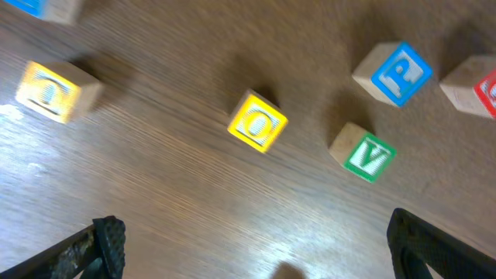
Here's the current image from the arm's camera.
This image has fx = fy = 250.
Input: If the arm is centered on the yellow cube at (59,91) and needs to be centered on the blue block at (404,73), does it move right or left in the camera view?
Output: Right
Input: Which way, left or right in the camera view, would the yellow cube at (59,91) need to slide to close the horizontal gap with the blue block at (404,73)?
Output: Right
